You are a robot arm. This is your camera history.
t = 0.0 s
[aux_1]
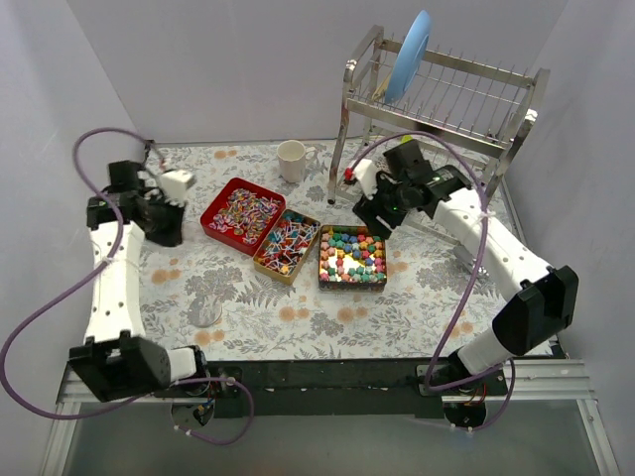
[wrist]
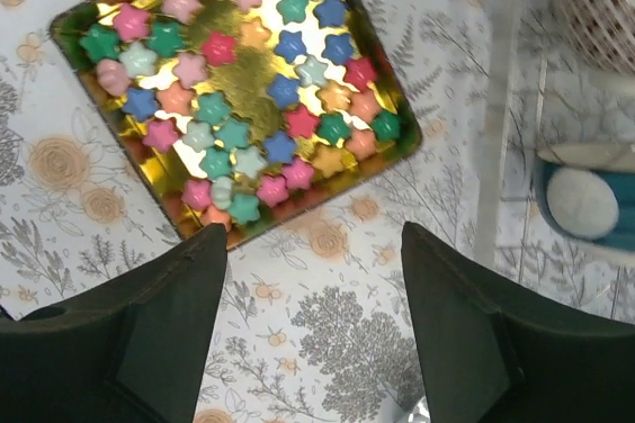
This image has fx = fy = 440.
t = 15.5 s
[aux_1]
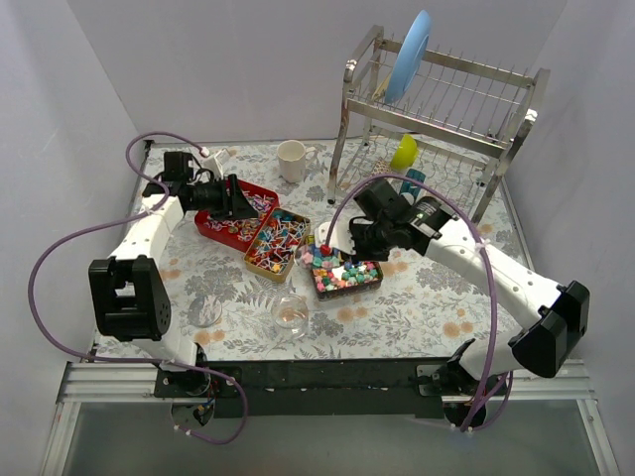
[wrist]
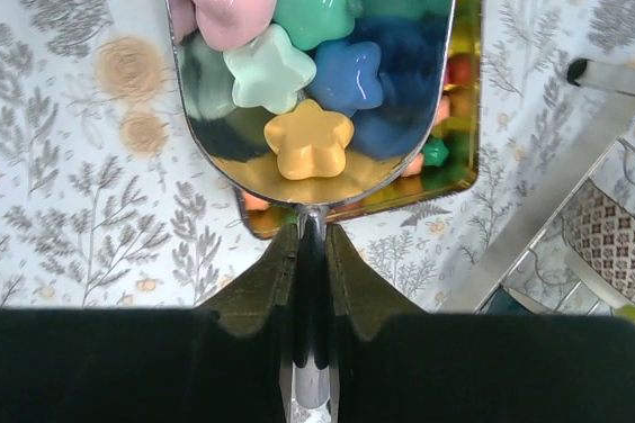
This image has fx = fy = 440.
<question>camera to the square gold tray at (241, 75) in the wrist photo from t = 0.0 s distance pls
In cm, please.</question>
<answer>30.4cm.</answer>
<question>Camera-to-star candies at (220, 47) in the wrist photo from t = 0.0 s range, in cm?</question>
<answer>29.1cm.</answer>
